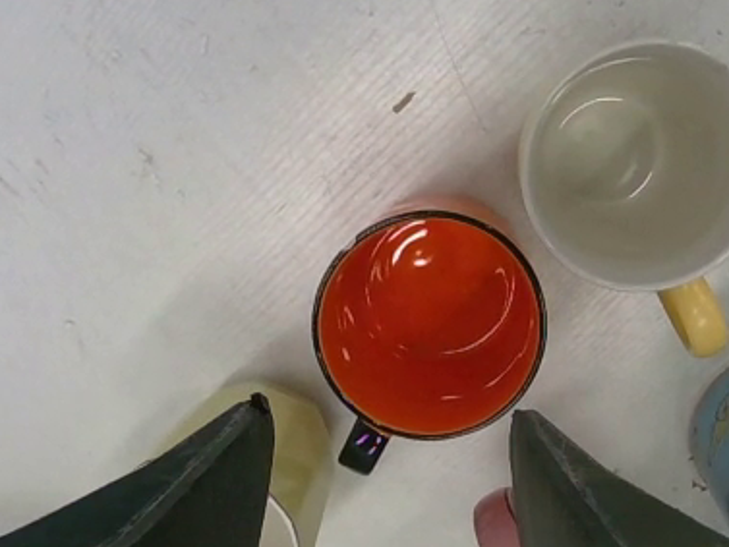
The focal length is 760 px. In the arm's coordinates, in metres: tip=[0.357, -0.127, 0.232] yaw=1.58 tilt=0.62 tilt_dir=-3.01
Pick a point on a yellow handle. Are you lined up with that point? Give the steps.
Yellow handle: pixel (695, 319)
Spot straight below the gripper: (447, 250)
Gap right in the picture ≈ 0.092 m
Gap up in the picture ≈ -0.009 m
Picture right, in the arm's axes = (cos(yaw), sin(yaw)) = (cos(1.58), sin(1.58)) = (-0.009, 1.000)
Picture up, in the arm's axes = (-sin(yaw), cos(yaw)) = (-1.000, -0.009)
Move = gap right * picture right + gap up * picture up = 0.092 * (-0.009, 1.000) + (-0.009) * (-1.000, -0.009) = (0.008, 0.092) m
Target = tip + move = (0.357, -0.127) + (0.008, 0.092) = (0.365, -0.035) m
Distance to move = sqrt(0.008^2 + 0.092^2) = 0.092 m
Lined up (within 0.02 m)? 0.092 >= 0.02, so no
